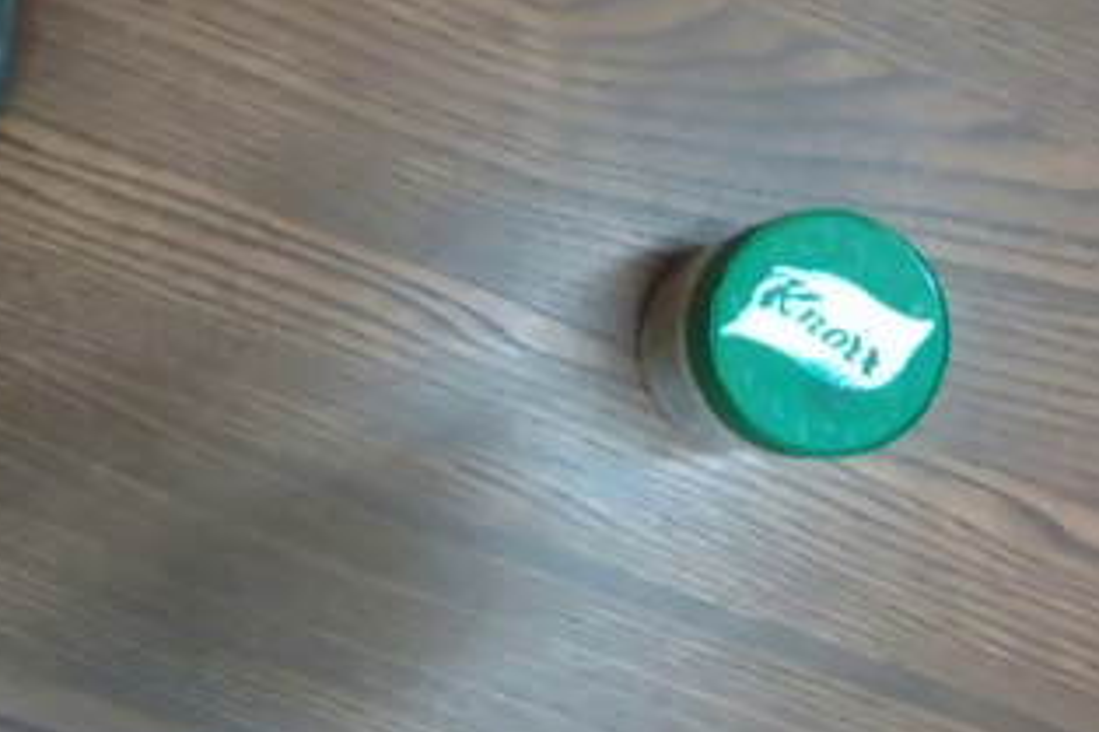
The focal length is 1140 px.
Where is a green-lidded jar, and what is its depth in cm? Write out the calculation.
Pixel: (796, 320)
Edges: (796, 215), (796, 453)
Size in the image = 453 - 215 = 238 px
Real size: about 6.2 cm
Depth = focal length * real size / size in the image = 1140 * 6.2 / 238 = 29.7 cm
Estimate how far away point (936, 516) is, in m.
0.38
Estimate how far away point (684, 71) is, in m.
0.39
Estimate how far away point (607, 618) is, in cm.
37.0
